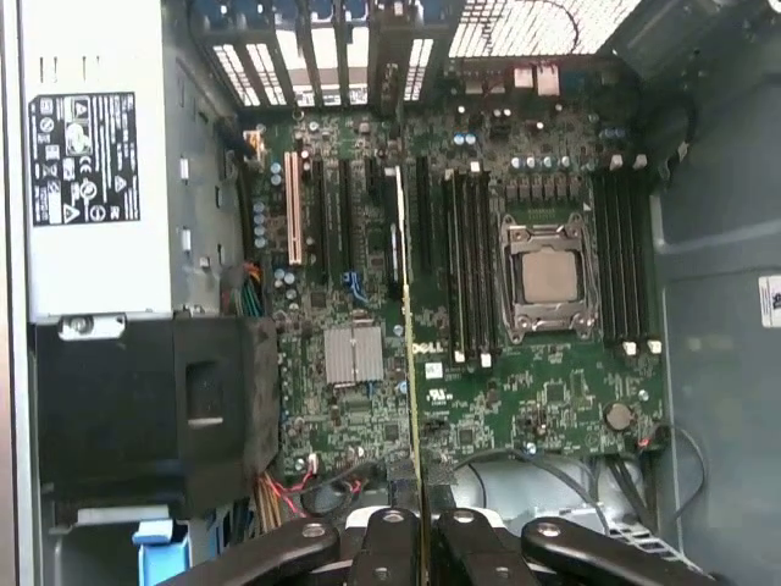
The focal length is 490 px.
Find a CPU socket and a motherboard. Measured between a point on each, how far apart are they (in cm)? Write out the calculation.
CPU socket: at (546, 275), depth ≈ 38.2 cm
Motherboard: at (497, 204), depth ≈ 39.0 cm
Gap across the image ≈ 6.8 cm
Depth gap = 39.0 - 38.2 = 0.8 cm
Total distance = √(gap across the image² + depth gap²) = √(6.8² + 0.8²) = 6.8 cm
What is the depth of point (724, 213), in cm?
32.1
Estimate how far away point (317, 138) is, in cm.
38.5
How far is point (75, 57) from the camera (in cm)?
23.2
